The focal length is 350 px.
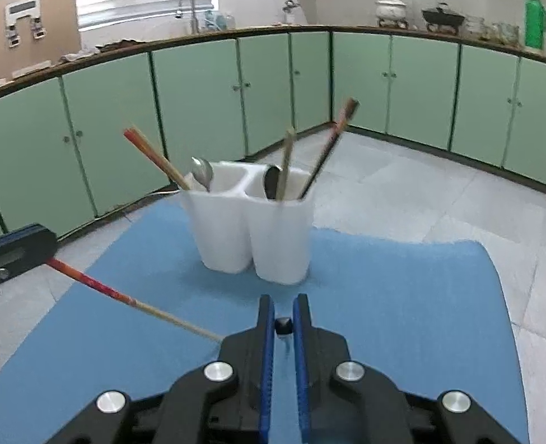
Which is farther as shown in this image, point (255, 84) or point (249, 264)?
point (255, 84)

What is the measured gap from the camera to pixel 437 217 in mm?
1426

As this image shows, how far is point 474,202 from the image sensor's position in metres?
1.509

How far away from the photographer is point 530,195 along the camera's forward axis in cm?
154.4

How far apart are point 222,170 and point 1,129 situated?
1.200 m

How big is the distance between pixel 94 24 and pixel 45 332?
1868 mm

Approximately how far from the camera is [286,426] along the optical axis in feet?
0.854

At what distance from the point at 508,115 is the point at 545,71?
0.363 meters

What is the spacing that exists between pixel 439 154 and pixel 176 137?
1.593 metres

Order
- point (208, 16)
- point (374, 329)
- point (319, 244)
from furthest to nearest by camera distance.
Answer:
1. point (208, 16)
2. point (319, 244)
3. point (374, 329)

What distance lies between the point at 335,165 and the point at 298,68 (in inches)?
27.51

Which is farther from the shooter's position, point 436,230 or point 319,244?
point 436,230

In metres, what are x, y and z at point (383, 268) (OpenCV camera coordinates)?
(0.143, 0.061, 0.427)

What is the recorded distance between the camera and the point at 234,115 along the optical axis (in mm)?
1809

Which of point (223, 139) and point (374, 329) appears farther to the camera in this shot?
point (223, 139)

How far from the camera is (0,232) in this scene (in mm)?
1117

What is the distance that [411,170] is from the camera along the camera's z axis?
1850 mm

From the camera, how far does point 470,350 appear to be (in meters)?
0.303

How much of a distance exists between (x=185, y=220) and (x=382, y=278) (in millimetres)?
324

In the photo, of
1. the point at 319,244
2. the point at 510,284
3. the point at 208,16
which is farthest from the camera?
the point at 208,16

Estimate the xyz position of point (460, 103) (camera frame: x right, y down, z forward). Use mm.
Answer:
(1110, -703, 1738)

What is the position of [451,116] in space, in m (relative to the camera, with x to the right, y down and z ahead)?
(1.084, -0.645, 1.821)

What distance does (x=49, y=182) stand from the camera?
123.4 cm
